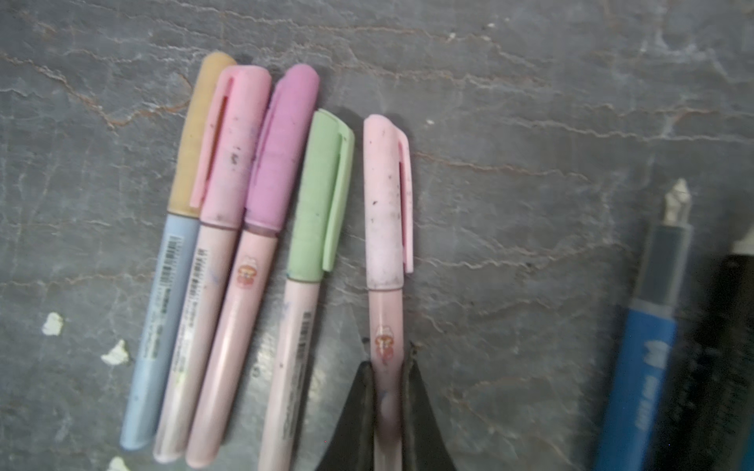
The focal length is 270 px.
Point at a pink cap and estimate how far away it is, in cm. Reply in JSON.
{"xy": [294, 97], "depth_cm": 9.8}
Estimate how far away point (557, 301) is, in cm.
9.9
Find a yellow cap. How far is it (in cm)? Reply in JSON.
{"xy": [218, 59], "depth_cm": 9.9}
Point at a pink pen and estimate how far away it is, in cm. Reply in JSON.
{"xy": [242, 92], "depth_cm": 9.7}
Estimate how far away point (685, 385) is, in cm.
9.3
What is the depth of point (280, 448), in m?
0.094
